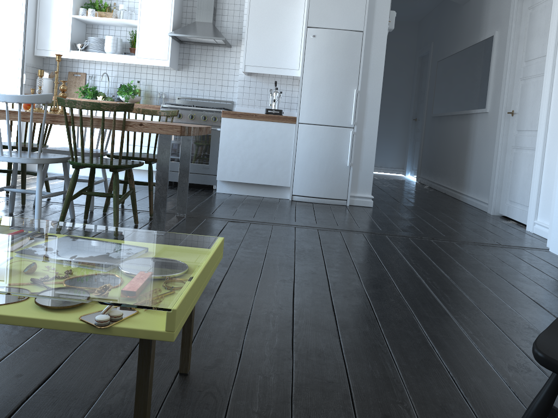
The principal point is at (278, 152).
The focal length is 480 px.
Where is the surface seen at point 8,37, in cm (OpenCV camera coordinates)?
(-768, -324, 1363)

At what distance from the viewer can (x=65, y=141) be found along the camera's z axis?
214 inches

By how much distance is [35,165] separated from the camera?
18.2 feet

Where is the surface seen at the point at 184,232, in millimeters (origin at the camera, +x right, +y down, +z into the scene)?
(-636, 541, 3228)

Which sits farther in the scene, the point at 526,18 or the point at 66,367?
the point at 526,18

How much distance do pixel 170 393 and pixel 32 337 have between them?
0.57 meters

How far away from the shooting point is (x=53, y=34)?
551cm

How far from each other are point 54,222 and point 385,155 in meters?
6.70

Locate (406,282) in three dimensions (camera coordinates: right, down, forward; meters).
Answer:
(0.68, 0.69, 2.54)

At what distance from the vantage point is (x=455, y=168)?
6.68 metres

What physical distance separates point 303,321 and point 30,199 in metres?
2.86

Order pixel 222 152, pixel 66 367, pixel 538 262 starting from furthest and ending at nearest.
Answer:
pixel 222 152
pixel 538 262
pixel 66 367

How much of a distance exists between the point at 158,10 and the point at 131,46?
0.62 meters

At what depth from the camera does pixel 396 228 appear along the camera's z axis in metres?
4.02

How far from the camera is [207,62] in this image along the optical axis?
5.84m

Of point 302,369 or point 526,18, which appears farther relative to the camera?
point 526,18

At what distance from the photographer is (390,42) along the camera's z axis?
31.9 ft

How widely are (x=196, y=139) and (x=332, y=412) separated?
4.15 m

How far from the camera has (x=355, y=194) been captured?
508cm

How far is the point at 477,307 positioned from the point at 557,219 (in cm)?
116

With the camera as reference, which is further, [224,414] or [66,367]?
[66,367]

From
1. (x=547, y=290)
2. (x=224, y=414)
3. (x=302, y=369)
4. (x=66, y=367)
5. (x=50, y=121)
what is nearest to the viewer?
(x=224, y=414)

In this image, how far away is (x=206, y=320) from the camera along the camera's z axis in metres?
1.84
